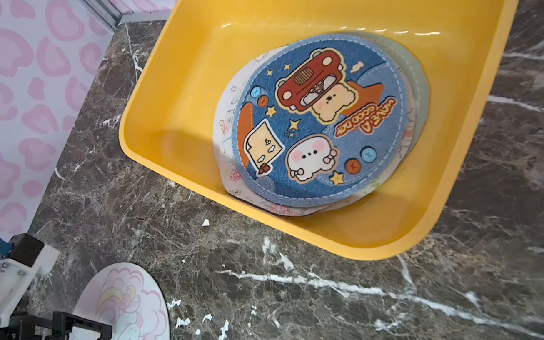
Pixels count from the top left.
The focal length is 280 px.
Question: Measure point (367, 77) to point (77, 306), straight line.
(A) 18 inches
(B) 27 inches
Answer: A

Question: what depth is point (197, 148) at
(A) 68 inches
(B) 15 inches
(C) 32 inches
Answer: B

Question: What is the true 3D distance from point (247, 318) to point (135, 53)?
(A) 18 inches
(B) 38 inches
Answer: A

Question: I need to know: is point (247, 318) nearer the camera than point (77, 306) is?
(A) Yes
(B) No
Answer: A

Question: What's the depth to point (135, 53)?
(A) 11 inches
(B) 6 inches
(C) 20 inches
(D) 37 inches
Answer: C

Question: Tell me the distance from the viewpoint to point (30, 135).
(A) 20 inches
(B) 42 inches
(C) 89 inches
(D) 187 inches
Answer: A

